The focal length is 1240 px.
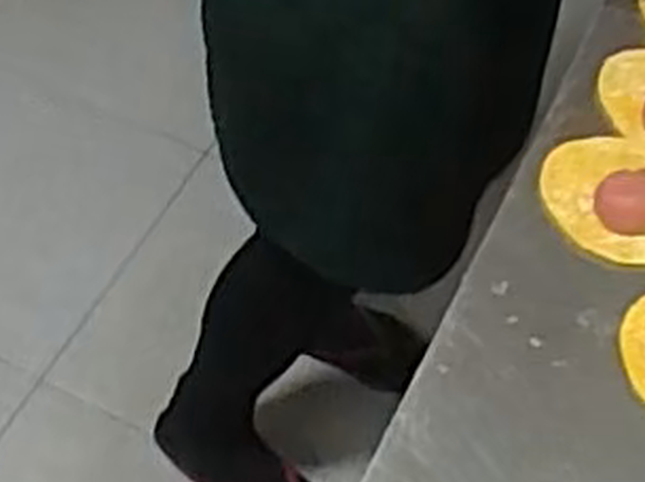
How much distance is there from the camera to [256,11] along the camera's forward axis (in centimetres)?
85.8

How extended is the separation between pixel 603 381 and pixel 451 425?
0.08 metres

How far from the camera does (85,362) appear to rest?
4.964 feet

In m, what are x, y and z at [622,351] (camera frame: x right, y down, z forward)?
(0.144, 0.053, 0.599)

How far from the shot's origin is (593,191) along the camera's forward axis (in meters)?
0.64

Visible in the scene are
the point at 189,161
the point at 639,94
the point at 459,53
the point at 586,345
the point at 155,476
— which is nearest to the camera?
the point at 586,345

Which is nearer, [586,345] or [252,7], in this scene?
[586,345]

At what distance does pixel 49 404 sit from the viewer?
1.43 metres

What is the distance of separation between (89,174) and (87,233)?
8.7 centimetres

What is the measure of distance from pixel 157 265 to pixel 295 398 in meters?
0.27

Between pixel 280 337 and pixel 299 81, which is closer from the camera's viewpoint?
pixel 299 81

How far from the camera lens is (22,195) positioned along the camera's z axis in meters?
1.70

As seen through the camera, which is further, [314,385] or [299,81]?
[314,385]

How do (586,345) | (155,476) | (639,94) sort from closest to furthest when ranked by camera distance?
(586,345), (639,94), (155,476)

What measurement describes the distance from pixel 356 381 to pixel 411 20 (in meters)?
0.69

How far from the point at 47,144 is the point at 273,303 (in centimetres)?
50.2

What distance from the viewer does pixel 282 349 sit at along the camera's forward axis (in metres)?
1.44

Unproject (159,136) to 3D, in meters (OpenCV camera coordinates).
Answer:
(-0.228, -0.146, 1.722)

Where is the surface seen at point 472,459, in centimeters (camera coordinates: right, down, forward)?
(6.8, 9.9, 56.5)

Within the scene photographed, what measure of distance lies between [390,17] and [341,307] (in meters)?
0.61

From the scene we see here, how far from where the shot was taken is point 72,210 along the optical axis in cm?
169.0

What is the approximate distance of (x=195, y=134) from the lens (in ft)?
5.59

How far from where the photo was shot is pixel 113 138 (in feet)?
5.67
